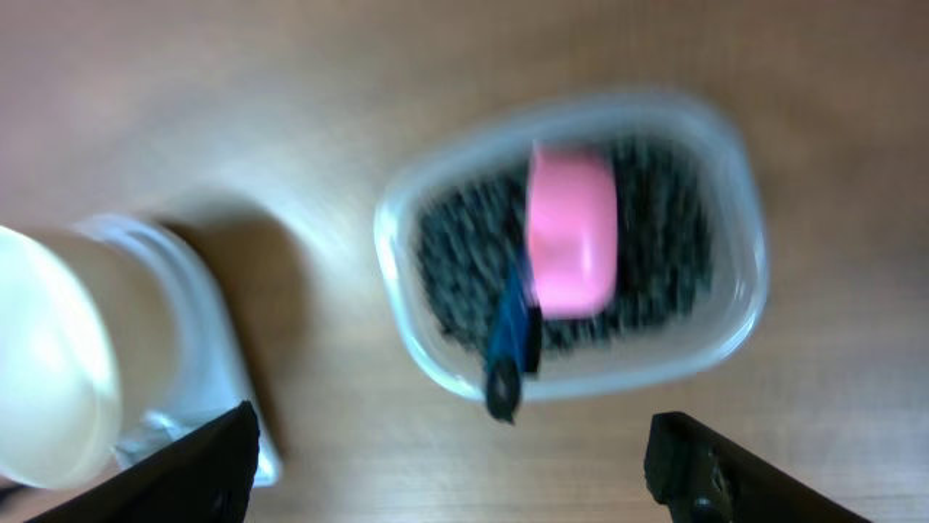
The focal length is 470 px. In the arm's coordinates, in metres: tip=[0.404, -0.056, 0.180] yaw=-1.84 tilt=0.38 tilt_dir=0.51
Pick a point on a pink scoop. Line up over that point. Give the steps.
Pink scoop: pixel (572, 227)
Going straight down, the gripper lands at: (533, 299)
Offset right in the image ≈ 0.016 m
Offset up in the image ≈ 0.032 m
Image right, in the arm's axes = (cos(yaw), sin(yaw)) = (cos(-1.84), sin(-1.84)) = (-0.266, -0.964)
Image up, in the arm's axes = (-sin(yaw), cos(yaw)) = (0.964, -0.266)
Move = offset right × image right + offset up × image up = 0.016 × (-0.266, -0.964) + 0.032 × (0.964, -0.266) = (0.027, -0.024) m
Target = tip + move = (0.404, -0.056) + (0.027, -0.024) = (0.431, -0.080) m
Length of the move = √(0.027² + (-0.024)²) = 0.036 m
Lined up before moving (within 0.02 m)? 0.036 ≥ 0.02, so no
